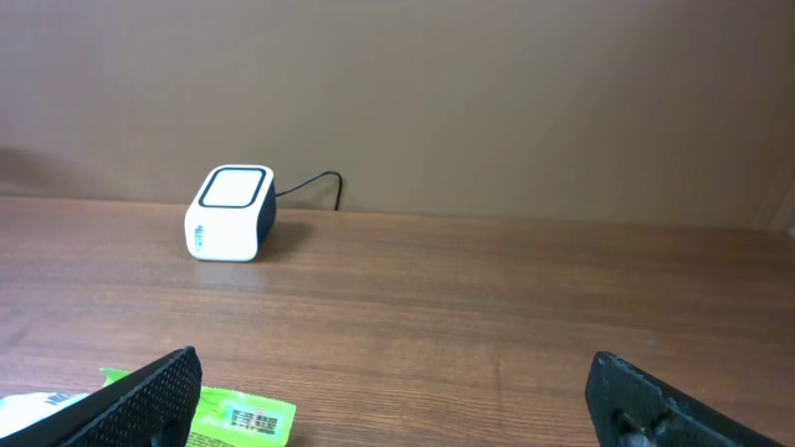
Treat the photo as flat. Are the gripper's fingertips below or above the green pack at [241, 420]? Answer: above
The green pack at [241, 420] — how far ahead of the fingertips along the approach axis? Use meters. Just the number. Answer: 0.115
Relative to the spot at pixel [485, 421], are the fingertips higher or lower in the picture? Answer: higher
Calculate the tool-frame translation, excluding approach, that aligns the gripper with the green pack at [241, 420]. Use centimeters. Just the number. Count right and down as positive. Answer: (-10.2, 16.0)
